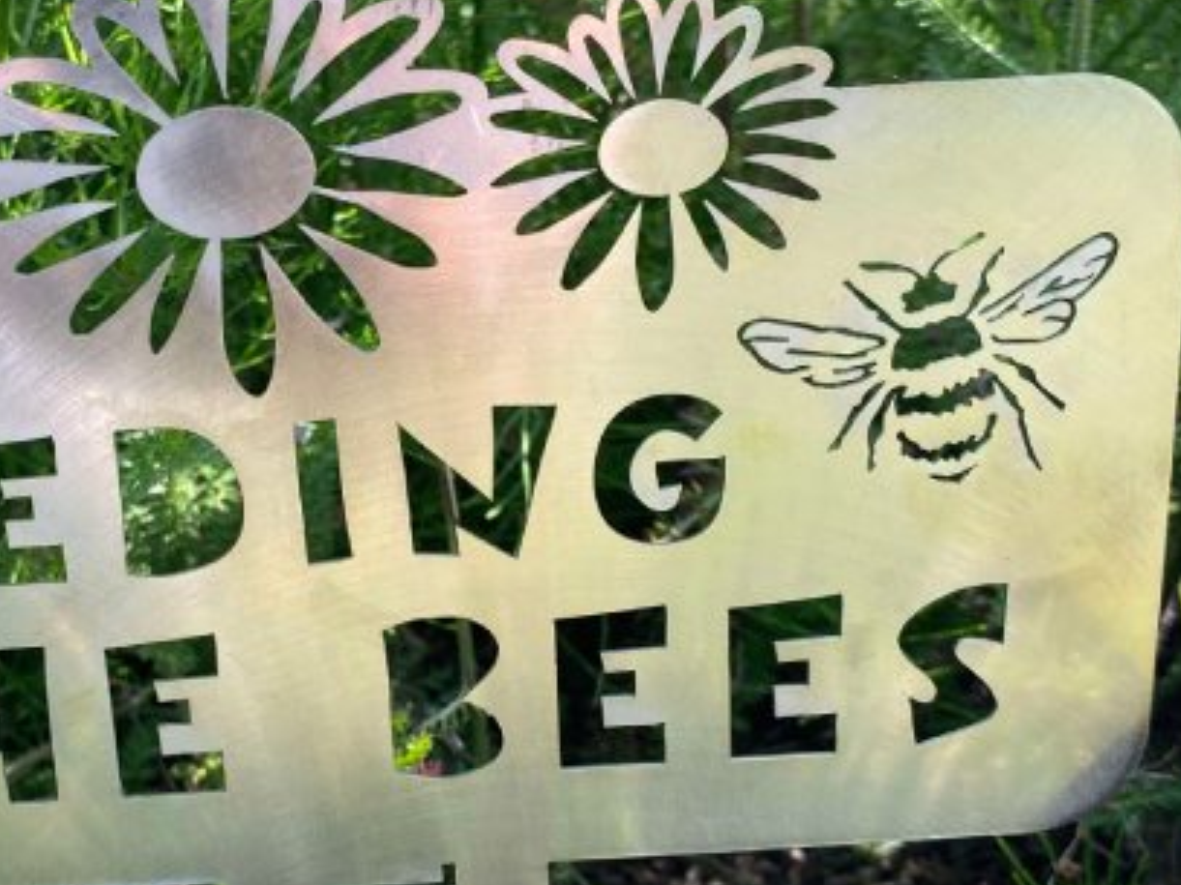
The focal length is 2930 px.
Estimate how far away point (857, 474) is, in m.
0.30
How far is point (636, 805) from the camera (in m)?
0.32
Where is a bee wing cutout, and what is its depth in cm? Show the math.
Location: (813, 352)
Edge pixels: (738, 338), (877, 364)
Size in pixels = √((877 - 738)² + (364 - 338)²) = 141 px
Physical size ≈ 1.5 cm
Distance = focal length × physical size / size in pixels = 2930 × 1.5 / 141 = 31.2 cm
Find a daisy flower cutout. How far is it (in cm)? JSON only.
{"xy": [224, 146], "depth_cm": 29.6}
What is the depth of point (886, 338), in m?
0.30
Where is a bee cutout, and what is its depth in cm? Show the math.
Location: (938, 355)
Edge pixels: (767, 369), (1112, 265)
Size in pixels = √((1112 - 767)² + (369 - 265)²) = 360 px
Physical size ≈ 3.7 cm
Distance = focal length × physical size / size in pixels = 2930 × 3.7 / 360 = 30.1 cm
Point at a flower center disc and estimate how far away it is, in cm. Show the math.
Location: (224, 172)
Edge pixels: (134, 178), (311, 166)
Size in pixels = √((311 - 134)² + (178 - 166)²) = 177 px
Physical size ≈ 1.8 cm
Distance = focal length × physical size / size in pixels = 2930 × 1.8 / 177 = 29.8 cm
